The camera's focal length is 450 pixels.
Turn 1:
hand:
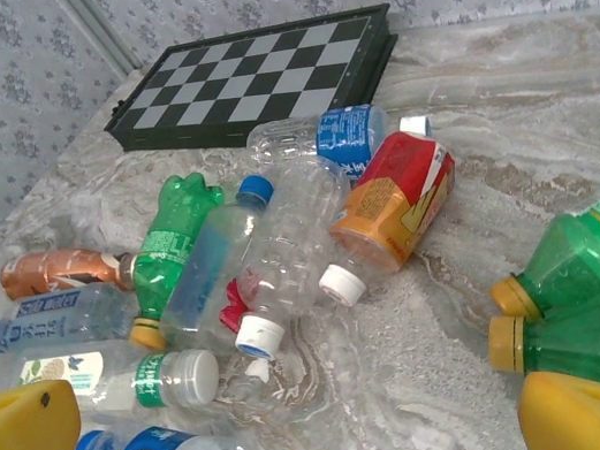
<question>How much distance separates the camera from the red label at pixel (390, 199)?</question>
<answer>31.1 cm.</answer>
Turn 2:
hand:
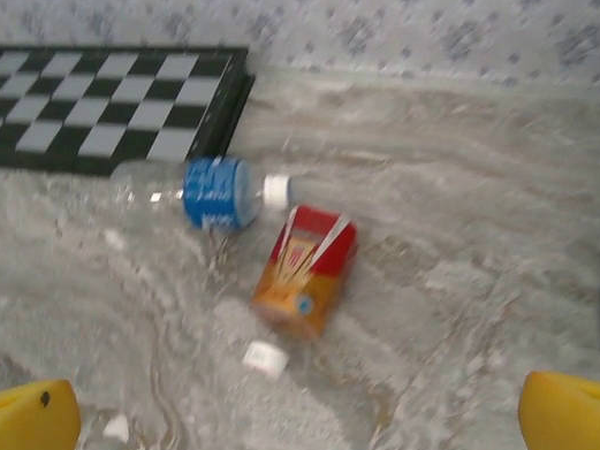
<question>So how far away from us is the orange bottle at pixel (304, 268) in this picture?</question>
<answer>32.7 cm.</answer>
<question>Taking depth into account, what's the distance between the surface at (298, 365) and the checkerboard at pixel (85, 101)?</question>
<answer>37.9 cm.</answer>
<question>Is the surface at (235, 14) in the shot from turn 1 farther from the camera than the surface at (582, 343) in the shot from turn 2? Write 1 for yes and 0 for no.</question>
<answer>1</answer>
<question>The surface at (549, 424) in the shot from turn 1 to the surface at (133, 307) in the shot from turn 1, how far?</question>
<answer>40.8 cm.</answer>
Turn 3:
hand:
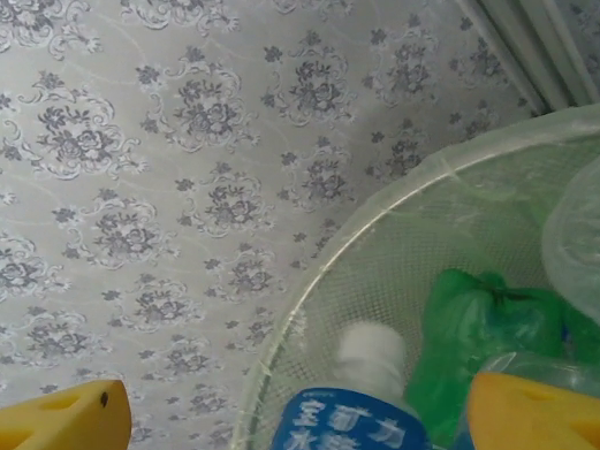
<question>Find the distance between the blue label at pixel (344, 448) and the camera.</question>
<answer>15.9 cm.</answer>
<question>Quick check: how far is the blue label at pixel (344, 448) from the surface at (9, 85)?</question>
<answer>26.2 cm.</answer>
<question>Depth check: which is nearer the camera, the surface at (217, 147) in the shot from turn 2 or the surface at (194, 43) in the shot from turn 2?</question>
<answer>The surface at (217, 147) in the shot from turn 2.</answer>
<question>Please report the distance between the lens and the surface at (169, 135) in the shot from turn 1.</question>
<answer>55.1 cm.</answer>
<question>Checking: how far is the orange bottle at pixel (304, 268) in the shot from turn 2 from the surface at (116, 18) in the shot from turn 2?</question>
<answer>46.5 cm.</answer>
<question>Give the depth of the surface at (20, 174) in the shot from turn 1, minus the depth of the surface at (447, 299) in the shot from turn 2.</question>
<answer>35.6 cm.</answer>
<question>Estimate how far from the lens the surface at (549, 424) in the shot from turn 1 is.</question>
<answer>8.4 cm.</answer>
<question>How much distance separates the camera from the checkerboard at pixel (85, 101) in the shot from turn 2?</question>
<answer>50.2 cm.</answer>
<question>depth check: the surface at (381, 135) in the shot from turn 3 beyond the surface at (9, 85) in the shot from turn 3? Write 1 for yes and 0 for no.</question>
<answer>1</answer>
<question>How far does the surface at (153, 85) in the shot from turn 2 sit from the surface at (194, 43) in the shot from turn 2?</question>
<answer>11.9 cm.</answer>
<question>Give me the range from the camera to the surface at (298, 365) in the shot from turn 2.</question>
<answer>34.7 cm.</answer>
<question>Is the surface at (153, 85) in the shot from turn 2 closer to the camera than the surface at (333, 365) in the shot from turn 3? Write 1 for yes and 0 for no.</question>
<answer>0</answer>
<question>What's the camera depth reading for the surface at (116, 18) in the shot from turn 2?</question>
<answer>58.4 cm.</answer>
